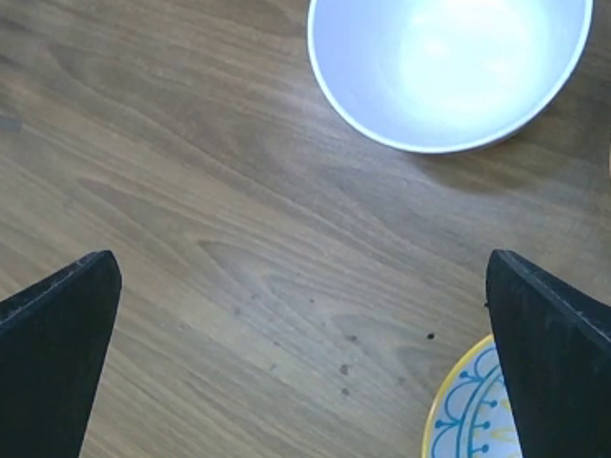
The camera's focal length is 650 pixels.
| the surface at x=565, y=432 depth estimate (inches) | 4.0 |
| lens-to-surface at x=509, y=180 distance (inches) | 11.9 |
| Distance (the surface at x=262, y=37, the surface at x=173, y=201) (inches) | 4.2 |
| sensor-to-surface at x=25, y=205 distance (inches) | 16.8 |
